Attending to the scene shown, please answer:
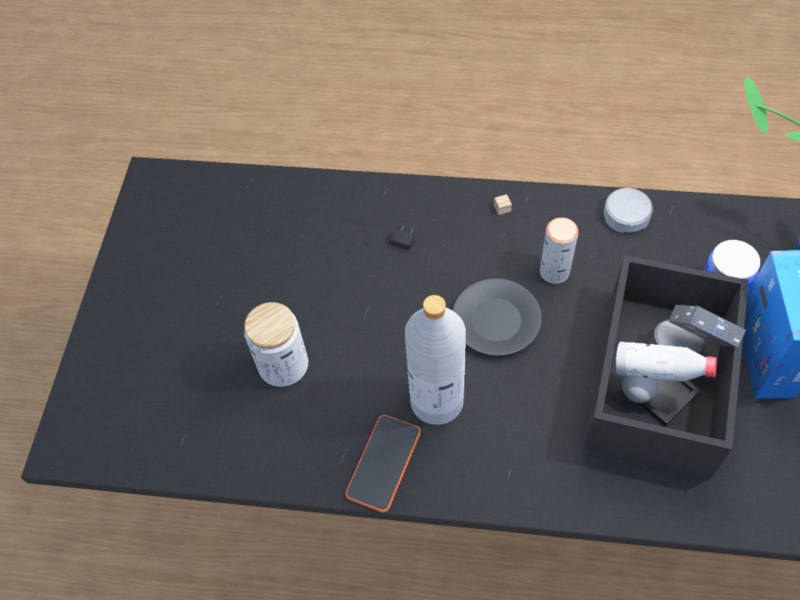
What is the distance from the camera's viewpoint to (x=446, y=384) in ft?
4.46

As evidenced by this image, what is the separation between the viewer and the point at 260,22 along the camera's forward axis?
290.8 cm

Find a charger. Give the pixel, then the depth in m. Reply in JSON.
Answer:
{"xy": [402, 238], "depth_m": 1.655}

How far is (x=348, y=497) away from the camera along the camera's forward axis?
1.42 metres

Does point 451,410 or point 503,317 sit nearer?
point 451,410

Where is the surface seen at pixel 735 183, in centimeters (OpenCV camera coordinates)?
(92.3, -32.0, 248.8)

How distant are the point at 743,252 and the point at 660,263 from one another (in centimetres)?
14.6

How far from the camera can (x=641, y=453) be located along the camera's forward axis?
4.625ft

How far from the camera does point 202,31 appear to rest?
9.510 ft

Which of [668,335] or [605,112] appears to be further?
[605,112]

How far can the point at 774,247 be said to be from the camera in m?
1.63

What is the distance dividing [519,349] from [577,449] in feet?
0.64

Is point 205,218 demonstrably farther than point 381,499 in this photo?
Yes

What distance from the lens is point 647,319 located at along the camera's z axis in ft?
5.13

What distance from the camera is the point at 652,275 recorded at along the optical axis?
150.1 cm

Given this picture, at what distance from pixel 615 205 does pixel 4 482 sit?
153.6 cm

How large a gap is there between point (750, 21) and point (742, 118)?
1.346 ft

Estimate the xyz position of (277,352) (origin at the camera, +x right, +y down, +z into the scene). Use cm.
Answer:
(-19.3, 8.2, 142.3)
